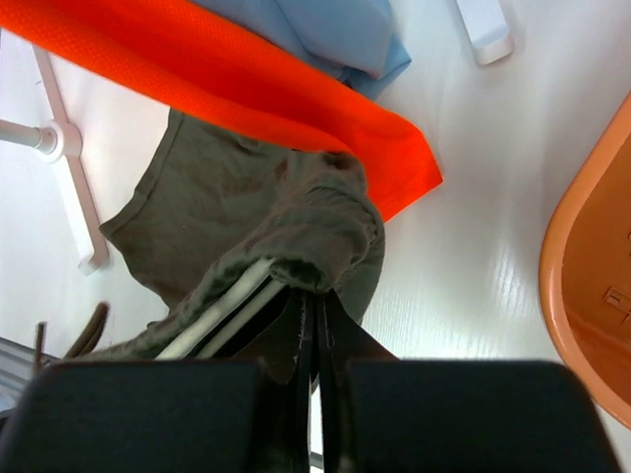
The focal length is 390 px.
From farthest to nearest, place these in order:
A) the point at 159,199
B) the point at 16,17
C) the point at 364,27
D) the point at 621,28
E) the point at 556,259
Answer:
the point at 159,199 → the point at 621,28 → the point at 364,27 → the point at 556,259 → the point at 16,17

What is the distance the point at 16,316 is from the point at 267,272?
636 mm

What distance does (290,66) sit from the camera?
21.9 centimetres

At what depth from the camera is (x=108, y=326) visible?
0.514 metres

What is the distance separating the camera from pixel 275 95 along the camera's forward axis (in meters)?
0.227

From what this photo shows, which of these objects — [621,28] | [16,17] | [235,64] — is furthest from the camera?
[621,28]

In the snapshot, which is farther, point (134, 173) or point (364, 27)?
point (134, 173)

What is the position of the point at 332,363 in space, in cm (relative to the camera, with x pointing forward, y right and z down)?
(7.7, 0.3, 2.5)

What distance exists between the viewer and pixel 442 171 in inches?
13.81

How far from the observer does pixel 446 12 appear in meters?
0.348

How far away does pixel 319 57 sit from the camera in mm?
244

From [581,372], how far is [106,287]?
1.714ft

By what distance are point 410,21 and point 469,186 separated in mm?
163

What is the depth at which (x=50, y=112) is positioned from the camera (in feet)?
1.745

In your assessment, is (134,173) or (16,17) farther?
(134,173)

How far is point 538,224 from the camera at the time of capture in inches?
12.64

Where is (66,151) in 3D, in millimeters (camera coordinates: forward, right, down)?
(518, -327, -112)

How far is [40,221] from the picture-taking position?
1.853 feet

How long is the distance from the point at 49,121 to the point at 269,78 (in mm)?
449

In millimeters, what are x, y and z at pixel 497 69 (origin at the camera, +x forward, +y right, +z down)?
(332, 155, -142)

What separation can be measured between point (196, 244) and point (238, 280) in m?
0.334

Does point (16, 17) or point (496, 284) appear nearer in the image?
point (16, 17)

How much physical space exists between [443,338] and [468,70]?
0.781 feet
